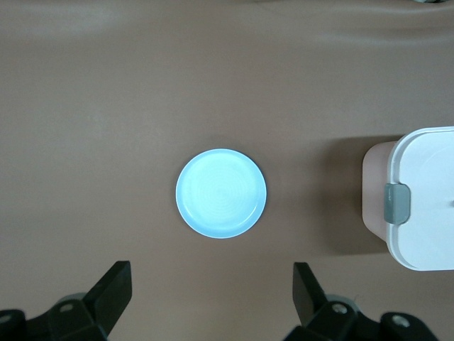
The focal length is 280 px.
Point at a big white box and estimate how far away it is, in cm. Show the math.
Location: (425, 199)
Edges: (407, 134), (407, 268)
Size in pixels = 268 − 134 = 134 px
Physical size ≈ 22.2 cm
Depth = focal length × physical size ÷ size in pixels = 280 × 22.2 ÷ 134 = 46.4 cm
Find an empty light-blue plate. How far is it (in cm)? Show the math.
Location: (220, 192)
Edges: (175, 193), (267, 193)
Size in pixels = 267 − 175 = 92 px
Physical size ≈ 18.9 cm
Depth = focal length × physical size ÷ size in pixels = 280 × 18.9 ÷ 92 = 57.5 cm
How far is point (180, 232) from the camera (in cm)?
58.9
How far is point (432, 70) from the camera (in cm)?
57.3
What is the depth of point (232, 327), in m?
0.613
